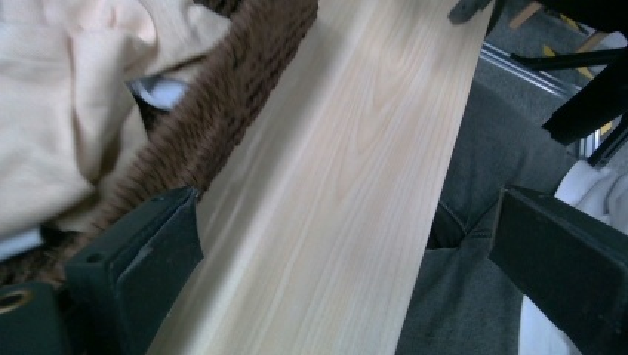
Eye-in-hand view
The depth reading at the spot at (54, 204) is 16 cm.
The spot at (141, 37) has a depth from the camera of 19 cm.
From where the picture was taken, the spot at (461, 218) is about 38 cm away.
